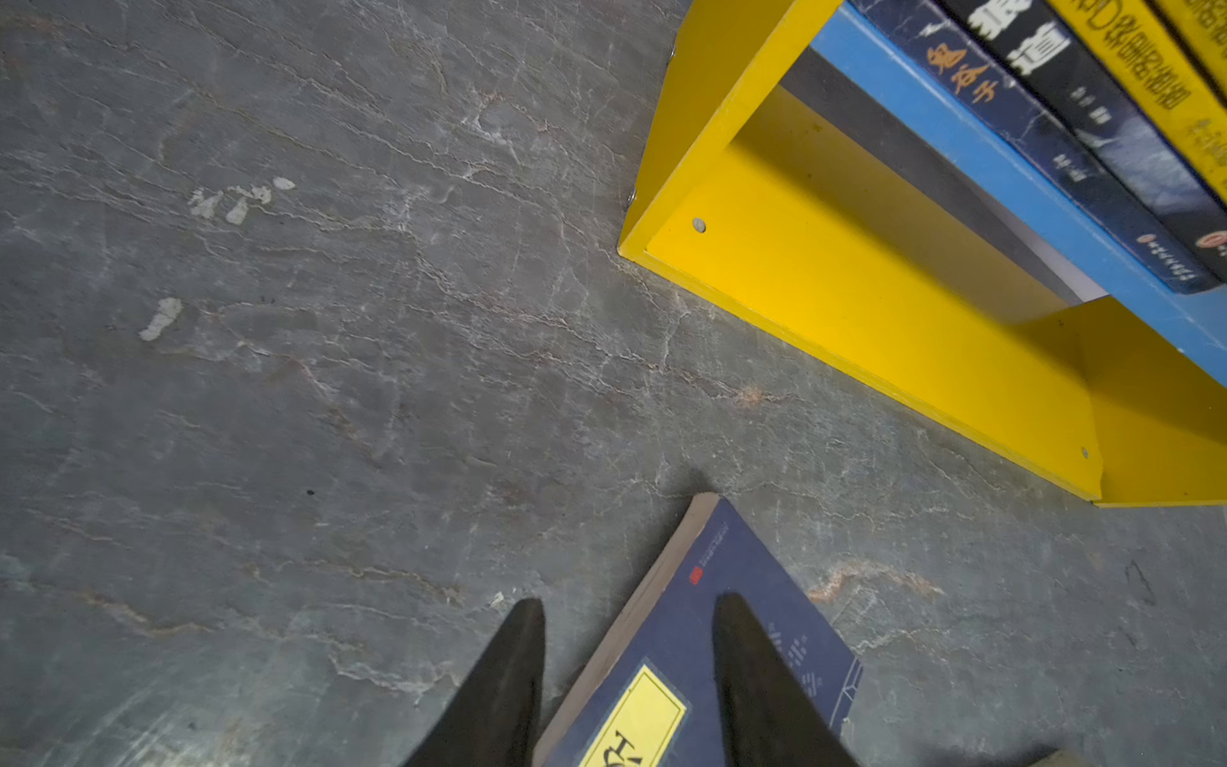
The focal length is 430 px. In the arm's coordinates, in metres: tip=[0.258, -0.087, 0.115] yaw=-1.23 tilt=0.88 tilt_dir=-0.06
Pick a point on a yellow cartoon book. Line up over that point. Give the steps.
Yellow cartoon book: at (1118, 27)
Going straight down, the gripper lands at: (510, 581)
Error right in the picture ~ 0.115 m
Error up in the picture ~ 0.140 m
Picture right, in the arm's axes = (cos(yaw), sin(yaw)) = (cos(-1.23), sin(-1.23)) = (0.334, -0.942)
Picture up, in the arm's axes = (-sin(yaw), cos(yaw)) = (0.942, 0.334)
Move = error right * picture right + error up * picture up = 0.115 * (0.334, -0.942) + 0.140 * (0.942, 0.334) = (0.170, -0.062) m
Target = tip + move = (0.258, -0.087) + (0.170, -0.062) = (0.428, -0.149) m
Length of the move = sqrt(0.170**2 + (-0.062)**2) = 0.181 m
Lined up already (within 0.02 m)? 0.181 >= 0.02, so no
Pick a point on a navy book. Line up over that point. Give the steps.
Navy book: at (1041, 145)
Going straight down, the gripper lands at: (510, 581)
Error right in the picture ~ 0.140 m
Error up in the picture ~ 0.136 m
Picture right, in the arm's axes = (cos(yaw), sin(yaw)) = (cos(-1.23), sin(-1.23)) = (0.334, -0.942)
Picture up, in the arm's axes = (-sin(yaw), cos(yaw)) = (0.942, 0.334)
Move = error right * picture right + error up * picture up = 0.140 * (0.334, -0.942) + 0.136 * (0.942, 0.334) = (0.175, -0.086) m
Target = tip + move = (0.258, -0.087) + (0.175, -0.086) = (0.433, -0.173) m
Length of the move = sqrt(0.175**2 + (-0.086)**2) = 0.195 m
Lined up already (within 0.02 m)? 0.195 >= 0.02, so no
